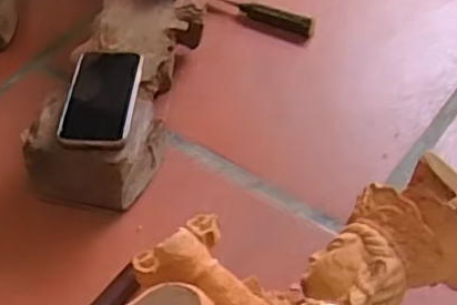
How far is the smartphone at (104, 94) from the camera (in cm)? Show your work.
Edge pixels: (110, 52), (89, 146)
Physical size across the view ~ 11.0 cm
Size in pixels = sqrt((110 - 89)**2 + (146 - 52)**2) = 96 px
Focal length ~ 680 px
Distance from the camera = focal length * physical size / size in pixels = 680 * 11.0 / 96 = 77.9 cm
